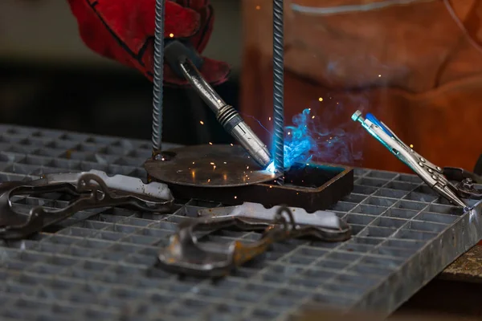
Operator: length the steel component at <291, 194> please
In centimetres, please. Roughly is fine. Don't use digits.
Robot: Twenty-five centimetres.
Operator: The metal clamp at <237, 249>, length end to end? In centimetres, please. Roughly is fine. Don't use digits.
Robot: Twenty centimetres.
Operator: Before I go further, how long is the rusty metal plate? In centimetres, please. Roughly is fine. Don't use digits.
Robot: Seventeen centimetres.
